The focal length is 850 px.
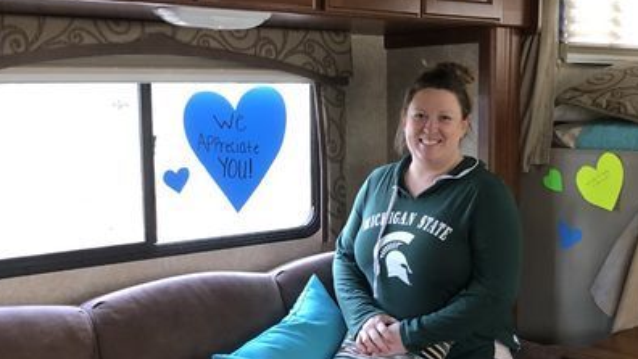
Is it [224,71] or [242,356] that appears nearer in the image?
[242,356]

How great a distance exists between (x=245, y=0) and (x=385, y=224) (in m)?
0.74

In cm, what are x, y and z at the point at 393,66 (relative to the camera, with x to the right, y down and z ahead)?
(28, -43, 323)

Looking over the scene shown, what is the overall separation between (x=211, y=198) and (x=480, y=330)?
1.03 meters

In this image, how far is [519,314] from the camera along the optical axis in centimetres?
310

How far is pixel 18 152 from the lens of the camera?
249 cm

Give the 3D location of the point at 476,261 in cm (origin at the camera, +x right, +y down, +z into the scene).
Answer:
(43, 22, 229)

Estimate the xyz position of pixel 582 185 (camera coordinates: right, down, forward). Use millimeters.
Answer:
(893, 21, 2847)

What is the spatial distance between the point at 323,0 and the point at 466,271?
33.6 inches

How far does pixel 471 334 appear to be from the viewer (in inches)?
90.8

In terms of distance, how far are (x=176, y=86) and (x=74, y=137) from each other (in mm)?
366

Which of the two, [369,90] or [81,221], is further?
[369,90]

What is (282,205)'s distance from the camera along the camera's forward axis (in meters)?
3.07

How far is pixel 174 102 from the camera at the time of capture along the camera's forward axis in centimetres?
276

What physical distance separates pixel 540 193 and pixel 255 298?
1092mm

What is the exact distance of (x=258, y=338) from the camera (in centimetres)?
245

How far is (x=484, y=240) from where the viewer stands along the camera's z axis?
2263 mm

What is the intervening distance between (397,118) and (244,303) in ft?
3.43

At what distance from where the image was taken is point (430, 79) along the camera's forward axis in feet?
8.00

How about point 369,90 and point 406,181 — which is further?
point 369,90

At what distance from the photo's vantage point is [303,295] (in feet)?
8.59
